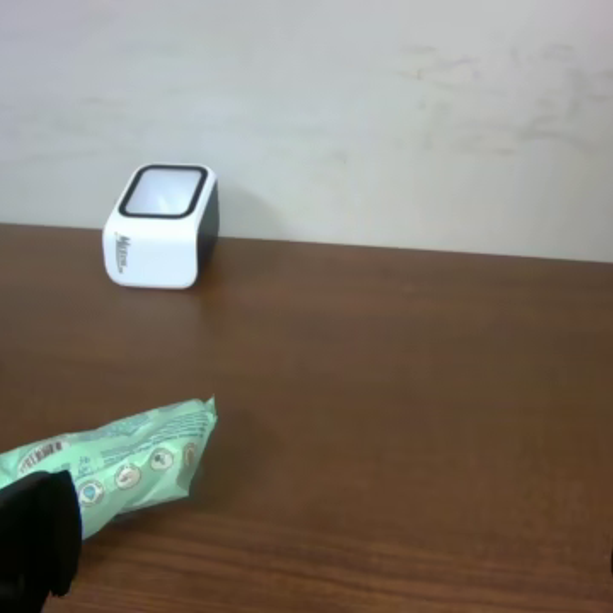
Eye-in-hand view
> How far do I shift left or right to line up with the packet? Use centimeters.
For the packet: 12.0 cm to the left.
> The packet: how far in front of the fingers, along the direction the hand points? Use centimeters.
14.9 cm.
